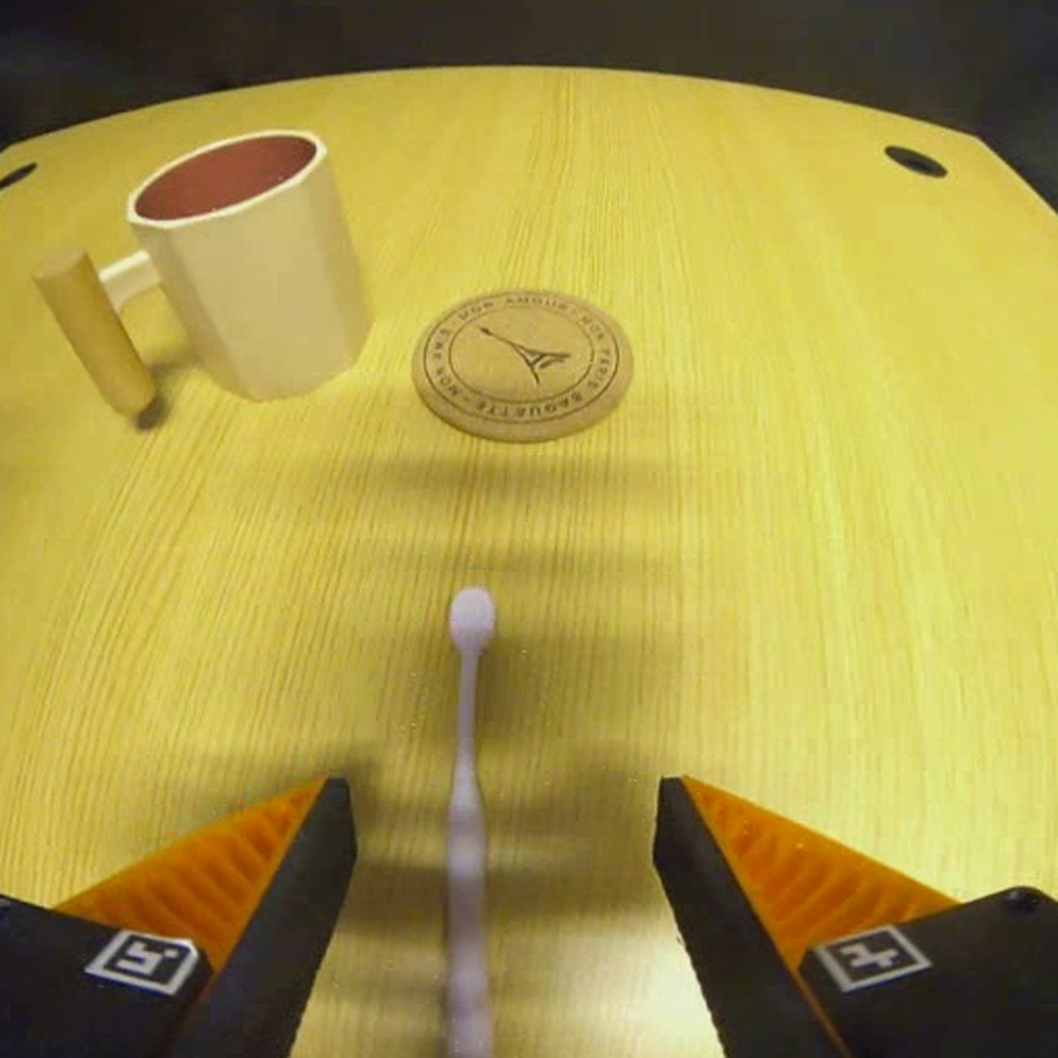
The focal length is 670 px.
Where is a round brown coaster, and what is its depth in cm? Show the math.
Location: (526, 356)
Endpoints: (416, 365), (632, 365)
Apparent size = 632 - 416 = 216 px
Physical size: about 9.1 cm
Distance = focal length * physical size / apparent size = 670 * 9.1 / 216 = 28.2 cm
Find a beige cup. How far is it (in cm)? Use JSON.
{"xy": [240, 221], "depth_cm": 19.2}
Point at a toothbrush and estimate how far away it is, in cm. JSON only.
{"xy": [470, 610], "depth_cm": 21.1}
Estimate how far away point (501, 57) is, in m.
0.491
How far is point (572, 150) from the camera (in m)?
0.397
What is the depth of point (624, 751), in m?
0.180
